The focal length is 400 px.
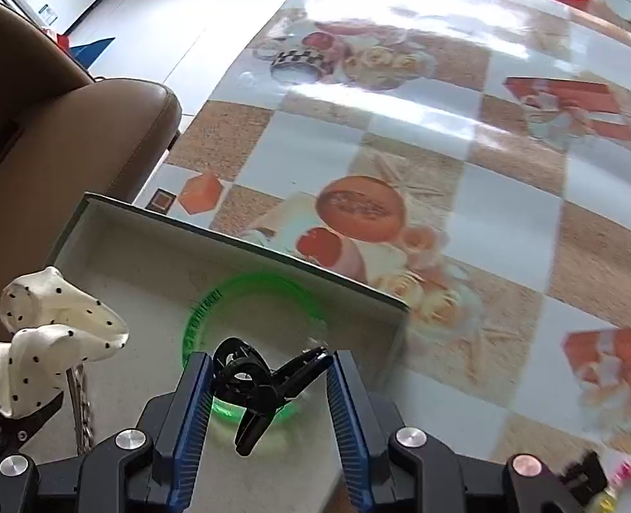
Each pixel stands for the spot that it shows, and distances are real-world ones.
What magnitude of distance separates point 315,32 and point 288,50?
29 millimetres

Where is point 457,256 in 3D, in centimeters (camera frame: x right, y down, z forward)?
(7.7, 0.0, 20.6)

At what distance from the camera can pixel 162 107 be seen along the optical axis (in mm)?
484

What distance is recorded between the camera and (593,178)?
8.12 inches

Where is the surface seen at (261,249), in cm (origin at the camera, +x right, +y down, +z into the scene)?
(-2.6, -0.3, 18.8)

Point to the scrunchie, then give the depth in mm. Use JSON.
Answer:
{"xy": [46, 334], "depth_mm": 125}

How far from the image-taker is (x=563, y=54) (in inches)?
9.43

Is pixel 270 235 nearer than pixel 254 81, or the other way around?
pixel 270 235

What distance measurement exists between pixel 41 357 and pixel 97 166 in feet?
1.347

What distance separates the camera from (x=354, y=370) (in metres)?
0.108

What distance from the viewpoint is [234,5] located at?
1.293 m

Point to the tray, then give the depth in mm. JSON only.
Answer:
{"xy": [149, 276], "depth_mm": 227}

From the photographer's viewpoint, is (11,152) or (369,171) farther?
(11,152)

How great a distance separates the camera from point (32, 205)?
0.451m

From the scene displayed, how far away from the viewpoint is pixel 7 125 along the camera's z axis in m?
0.542

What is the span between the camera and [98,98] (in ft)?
1.682

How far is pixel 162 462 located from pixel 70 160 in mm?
536

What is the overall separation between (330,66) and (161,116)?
0.305 m

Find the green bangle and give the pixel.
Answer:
(214, 302)

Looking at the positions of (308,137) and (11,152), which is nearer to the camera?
(308,137)
